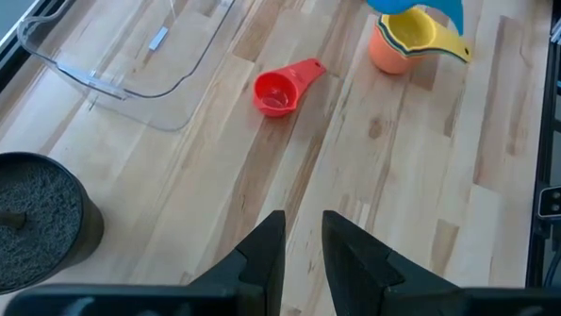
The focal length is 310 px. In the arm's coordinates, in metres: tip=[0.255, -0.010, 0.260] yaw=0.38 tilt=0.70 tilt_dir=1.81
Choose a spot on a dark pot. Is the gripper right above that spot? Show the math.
Dark pot: at (27, 212)
Spot straight below the gripper: (261, 265)
Error right in the picture ≈ -0.217 m
Error up in the picture ≈ 0.038 m
Picture right, in the arm's axes = (cos(yaw), sin(yaw)) = (cos(0.38), sin(0.38)) = (0.929, 0.371)
Picture up, in the arm's axes = (-sin(yaw), cos(yaw)) = (-0.371, 0.929)
Move = error right · picture right + error up · picture up = -0.217 · (0.929, 0.371) + 0.038 · (-0.371, 0.929) = (-0.216, -0.045) m
New position = tip + move = (0.255, -0.010) + (-0.216, -0.045) = (0.039, -0.055) m
Distance to move = √((-0.216)² + (-0.045)²) = 0.221 m
Lined up (within 0.02 m)? 0.221 ≥ 0.02, so no
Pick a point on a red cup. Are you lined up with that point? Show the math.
Red cup: at (279, 91)
Spot straight below the gripper: (261, 265)
Error right in the picture ≈ 0.020 m
Error up in the picture ≈ 0.232 m
Picture right, in the arm's axes = (cos(yaw), sin(yaw)) = (cos(0.38), sin(0.38)) = (0.929, 0.371)
Picture up, in the arm's axes = (-sin(yaw), cos(yaw)) = (-0.371, 0.929)
Move = error right · picture right + error up · picture up = 0.020 · (0.929, 0.371) + 0.232 · (-0.371, 0.929) = (-0.067, 0.223) m
New position = tip + move = (0.255, -0.010) + (-0.067, 0.223) = (0.188, 0.213) m
Distance to move = √((-0.067)² + 0.223²) = 0.233 m
Lined up (within 0.02 m)? 0.233 ≥ 0.02, so no
